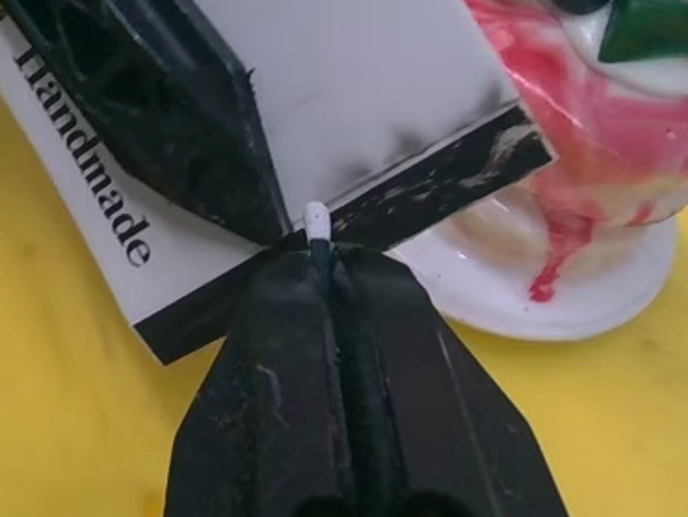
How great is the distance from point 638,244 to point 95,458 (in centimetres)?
16.0

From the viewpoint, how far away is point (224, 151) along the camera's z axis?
117 mm

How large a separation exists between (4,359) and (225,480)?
0.119 m

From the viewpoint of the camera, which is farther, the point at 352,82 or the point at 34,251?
the point at 34,251

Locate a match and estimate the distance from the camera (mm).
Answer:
(317, 220), 112 mm

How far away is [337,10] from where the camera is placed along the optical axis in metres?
0.114

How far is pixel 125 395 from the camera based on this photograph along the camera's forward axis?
166mm

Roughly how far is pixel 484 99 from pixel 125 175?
0.066 metres

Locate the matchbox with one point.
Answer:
[300,53]

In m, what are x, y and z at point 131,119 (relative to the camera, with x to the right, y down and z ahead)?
(-0.036, -0.023, 0.117)

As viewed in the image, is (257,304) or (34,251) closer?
(257,304)

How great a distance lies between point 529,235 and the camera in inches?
7.60

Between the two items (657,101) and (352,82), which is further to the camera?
(657,101)

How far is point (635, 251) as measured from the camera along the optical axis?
0.219 metres

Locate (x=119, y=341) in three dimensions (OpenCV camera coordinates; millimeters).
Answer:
(-54, 20, 171)

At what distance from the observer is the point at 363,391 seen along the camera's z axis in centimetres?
7.1

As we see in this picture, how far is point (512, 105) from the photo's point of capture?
0.114 meters

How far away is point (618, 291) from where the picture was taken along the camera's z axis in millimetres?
215

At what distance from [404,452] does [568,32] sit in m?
0.136
